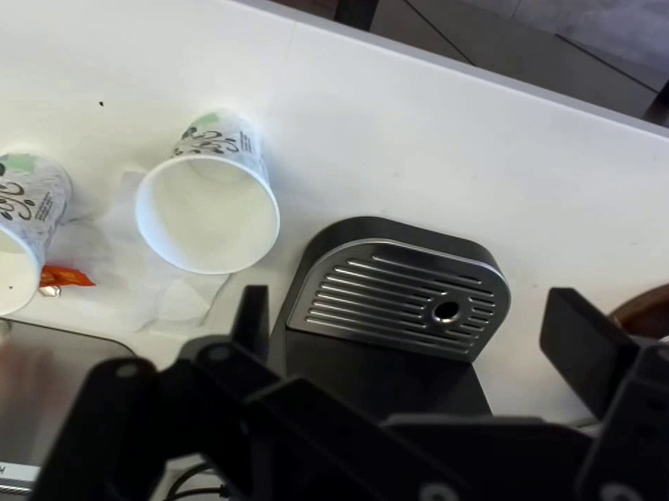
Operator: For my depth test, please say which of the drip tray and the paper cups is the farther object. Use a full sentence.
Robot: Of the pair the drip tray and the paper cups, the one farther out is the drip tray.
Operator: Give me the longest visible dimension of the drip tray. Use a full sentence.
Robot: The object referred to as the drip tray is roughly 201 millimeters long.
